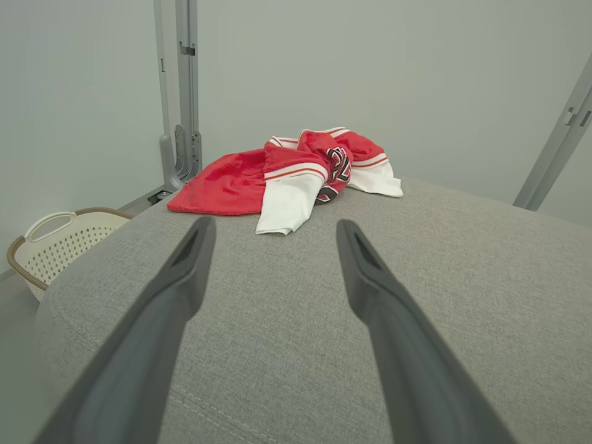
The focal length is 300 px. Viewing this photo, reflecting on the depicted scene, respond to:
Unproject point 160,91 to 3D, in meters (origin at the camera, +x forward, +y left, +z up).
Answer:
(0.797, 0.380, 0.369)

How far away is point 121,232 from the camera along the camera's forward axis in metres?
0.33

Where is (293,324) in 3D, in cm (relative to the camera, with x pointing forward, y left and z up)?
(25.1, 0.3, -8.4)

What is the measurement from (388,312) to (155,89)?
0.90 meters

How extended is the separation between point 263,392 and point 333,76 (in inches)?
29.77

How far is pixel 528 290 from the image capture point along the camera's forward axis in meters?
0.31

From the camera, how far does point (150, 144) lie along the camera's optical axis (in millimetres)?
823

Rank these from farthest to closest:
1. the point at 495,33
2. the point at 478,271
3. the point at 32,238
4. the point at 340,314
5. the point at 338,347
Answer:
1. the point at 495,33
2. the point at 32,238
3. the point at 478,271
4. the point at 340,314
5. the point at 338,347

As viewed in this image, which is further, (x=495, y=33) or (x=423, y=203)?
(x=495, y=33)

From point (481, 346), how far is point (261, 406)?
180mm

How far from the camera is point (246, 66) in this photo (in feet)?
2.70

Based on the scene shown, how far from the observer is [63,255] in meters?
0.63

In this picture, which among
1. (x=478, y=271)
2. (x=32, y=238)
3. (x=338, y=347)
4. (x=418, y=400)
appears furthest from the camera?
(x=32, y=238)

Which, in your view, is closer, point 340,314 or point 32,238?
point 340,314

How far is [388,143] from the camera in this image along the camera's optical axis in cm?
80.9

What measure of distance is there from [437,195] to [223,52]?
0.70 metres

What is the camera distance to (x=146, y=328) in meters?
0.06

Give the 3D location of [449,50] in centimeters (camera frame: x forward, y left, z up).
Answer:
(67.5, -34.0, 38.0)

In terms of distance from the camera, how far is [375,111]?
0.78 m

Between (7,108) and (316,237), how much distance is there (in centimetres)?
59.3

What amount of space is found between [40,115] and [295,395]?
67.3 centimetres

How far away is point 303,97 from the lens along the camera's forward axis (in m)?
0.82

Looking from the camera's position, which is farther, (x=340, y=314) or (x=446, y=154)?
(x=446, y=154)
